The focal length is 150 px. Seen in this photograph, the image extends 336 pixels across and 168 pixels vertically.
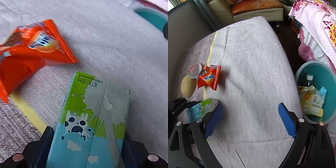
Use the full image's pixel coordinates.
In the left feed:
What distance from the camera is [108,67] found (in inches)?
6.82

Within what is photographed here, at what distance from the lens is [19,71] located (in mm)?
126

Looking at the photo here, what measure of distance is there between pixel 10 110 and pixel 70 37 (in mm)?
117

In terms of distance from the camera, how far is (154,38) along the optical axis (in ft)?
0.73

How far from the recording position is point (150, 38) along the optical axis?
22.2cm

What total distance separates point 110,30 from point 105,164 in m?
0.18

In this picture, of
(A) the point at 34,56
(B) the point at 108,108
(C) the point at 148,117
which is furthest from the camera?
(C) the point at 148,117

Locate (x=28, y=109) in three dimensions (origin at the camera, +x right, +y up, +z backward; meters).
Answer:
(-0.055, -0.024, -0.136)

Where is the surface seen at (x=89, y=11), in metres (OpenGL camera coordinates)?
(0.008, 0.123, -0.226)

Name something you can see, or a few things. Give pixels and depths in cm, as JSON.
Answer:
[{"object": "milk carton", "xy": [88, 141], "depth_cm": 9.0}]

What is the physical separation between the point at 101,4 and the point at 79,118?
0.23 metres

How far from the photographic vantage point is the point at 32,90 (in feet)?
0.48

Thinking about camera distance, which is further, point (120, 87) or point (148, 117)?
point (148, 117)

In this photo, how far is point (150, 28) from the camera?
9.34 inches

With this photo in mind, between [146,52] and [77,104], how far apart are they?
15.1 cm

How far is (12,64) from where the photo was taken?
121 millimetres

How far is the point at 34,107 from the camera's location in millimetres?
138

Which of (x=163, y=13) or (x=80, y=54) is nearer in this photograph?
(x=80, y=54)
